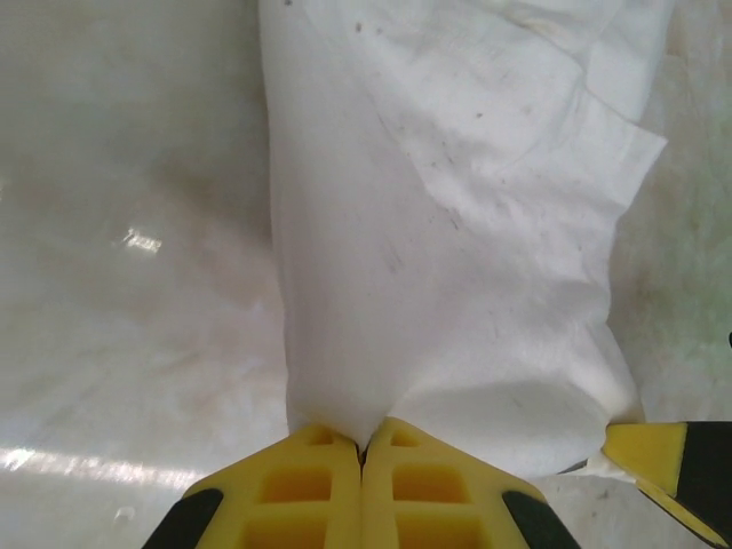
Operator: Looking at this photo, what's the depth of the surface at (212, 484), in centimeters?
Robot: It's roughly 6.6 centimeters from the lens.
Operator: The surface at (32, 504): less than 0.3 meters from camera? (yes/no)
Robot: Yes
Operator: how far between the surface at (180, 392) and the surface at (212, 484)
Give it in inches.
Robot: Straight line: 4.5 inches.
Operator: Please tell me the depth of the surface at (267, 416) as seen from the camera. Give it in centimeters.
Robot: About 19.0 centimeters.
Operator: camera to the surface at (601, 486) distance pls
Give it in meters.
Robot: It's about 0.341 meters away.
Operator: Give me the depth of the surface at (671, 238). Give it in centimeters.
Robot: The depth is 34.8 centimeters.
